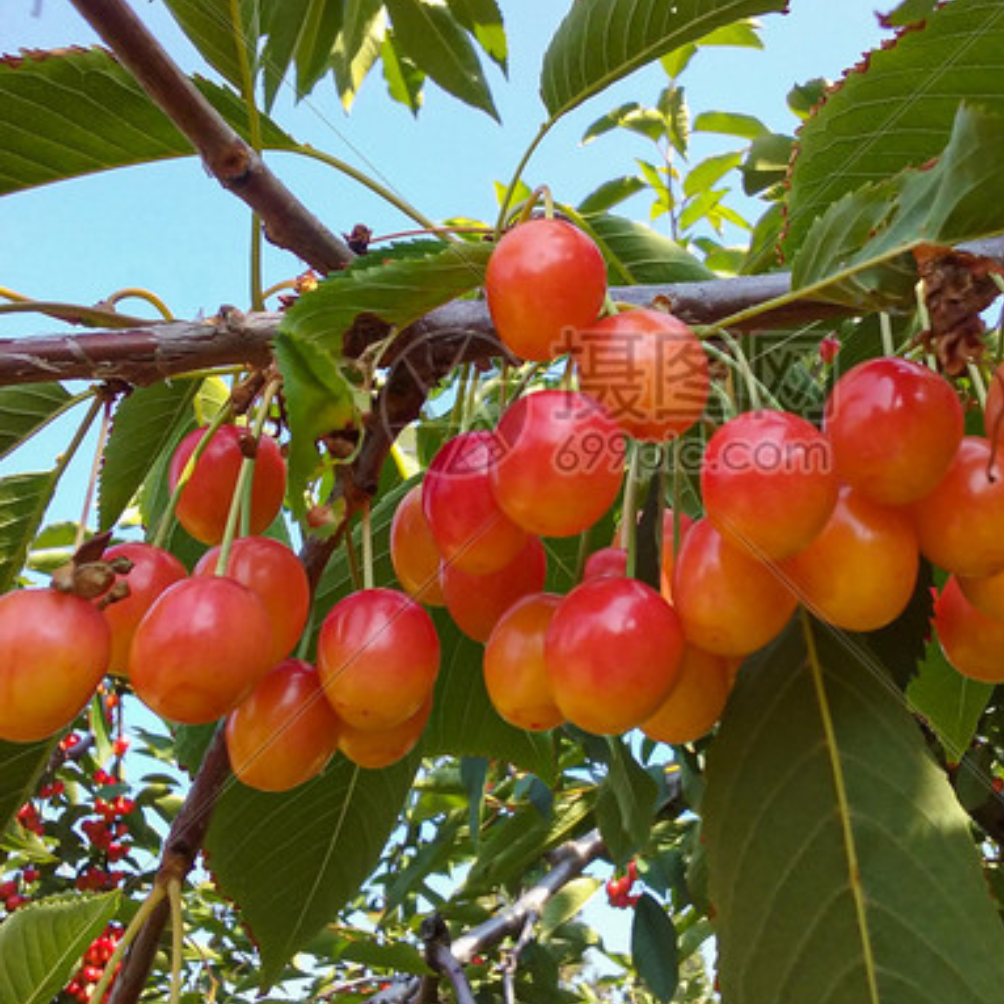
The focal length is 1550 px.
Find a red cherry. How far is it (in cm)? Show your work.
Position in the image: (200, 648)
Opposite edges: (153, 711), (250, 591)
Apparent size = sqrt((250 - 153)**2 + (711 - 591)**2) = 154 px
Physical size ~ 2.3 cm
Distance from the camera = focal length * physical size / apparent size = 1550 * 2.3 / 154 = 23.1 cm
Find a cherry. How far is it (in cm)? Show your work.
Position in the image: (612, 654)
Opposite edges: (596, 732), (630, 580)
Apparent size = sqrt((630 - 596)**2 + (732 - 580)**2) = 156 px
Physical size ~ 2.3 cm
Distance from the camera = focal length * physical size / apparent size = 1550 * 2.3 / 156 = 22.9 cm
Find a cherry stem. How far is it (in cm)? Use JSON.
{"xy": [100, 997], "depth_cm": 24.2}
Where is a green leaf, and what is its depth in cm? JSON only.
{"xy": [934, 211], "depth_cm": 21.6}
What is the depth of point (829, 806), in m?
0.24
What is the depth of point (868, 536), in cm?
22.4
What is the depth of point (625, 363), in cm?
22.3
